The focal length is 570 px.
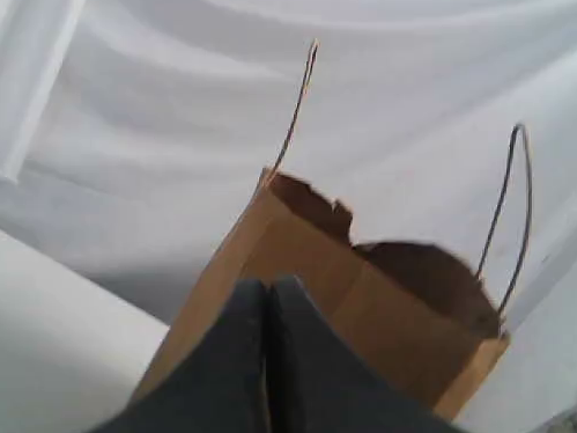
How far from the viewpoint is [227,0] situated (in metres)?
0.781

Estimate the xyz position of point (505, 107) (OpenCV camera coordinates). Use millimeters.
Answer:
(317, -160, 844)

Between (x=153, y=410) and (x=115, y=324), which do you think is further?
(x=115, y=324)

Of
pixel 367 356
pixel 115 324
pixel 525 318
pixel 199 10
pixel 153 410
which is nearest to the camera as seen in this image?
pixel 153 410

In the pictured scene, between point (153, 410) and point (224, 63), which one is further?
point (224, 63)

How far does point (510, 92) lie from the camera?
83.9cm

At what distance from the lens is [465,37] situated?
80.8cm

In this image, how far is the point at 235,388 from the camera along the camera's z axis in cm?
7.4

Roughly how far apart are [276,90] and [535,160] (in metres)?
0.397

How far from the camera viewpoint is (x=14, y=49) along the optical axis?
28.36 inches

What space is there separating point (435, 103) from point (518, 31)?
14.9cm

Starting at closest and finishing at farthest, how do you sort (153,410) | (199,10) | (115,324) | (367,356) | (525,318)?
(153,410) < (367,356) < (115,324) < (199,10) < (525,318)

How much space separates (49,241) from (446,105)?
24.11 inches

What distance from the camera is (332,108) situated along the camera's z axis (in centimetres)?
82.6

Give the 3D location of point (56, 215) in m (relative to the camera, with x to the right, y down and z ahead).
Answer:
(-0.342, -0.001, 0.828)

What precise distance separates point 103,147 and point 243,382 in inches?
31.88

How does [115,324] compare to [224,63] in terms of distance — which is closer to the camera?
[115,324]

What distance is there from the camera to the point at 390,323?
29.8cm

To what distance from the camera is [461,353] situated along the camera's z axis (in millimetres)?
289

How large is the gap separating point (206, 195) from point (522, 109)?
48.1cm

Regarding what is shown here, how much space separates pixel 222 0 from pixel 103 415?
554 millimetres

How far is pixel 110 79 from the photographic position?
800 millimetres

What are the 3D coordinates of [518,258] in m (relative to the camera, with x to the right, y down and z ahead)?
(0.346, 0.063, 0.885)
